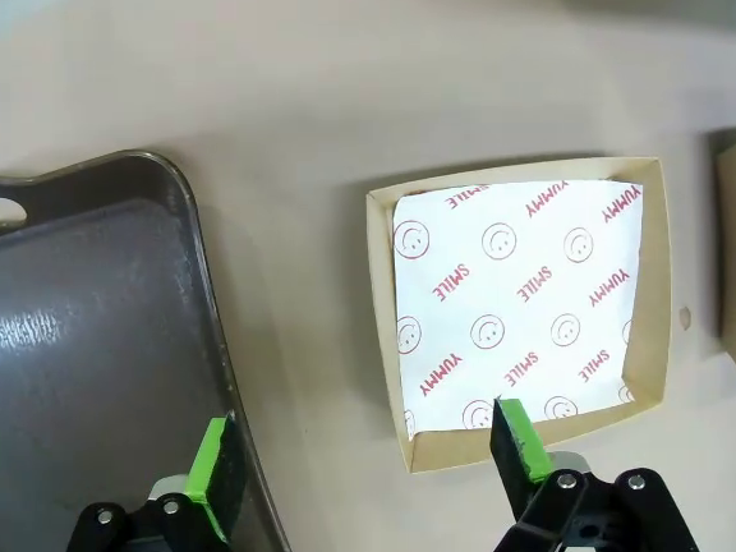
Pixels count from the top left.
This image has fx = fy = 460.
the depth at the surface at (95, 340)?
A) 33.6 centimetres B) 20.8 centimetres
B
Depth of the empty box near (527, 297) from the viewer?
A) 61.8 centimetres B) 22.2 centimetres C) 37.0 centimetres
B
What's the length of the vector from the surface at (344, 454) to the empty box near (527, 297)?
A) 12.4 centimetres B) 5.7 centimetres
A
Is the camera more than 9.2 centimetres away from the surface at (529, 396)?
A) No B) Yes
B
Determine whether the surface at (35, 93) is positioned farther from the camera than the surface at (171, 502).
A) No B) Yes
B
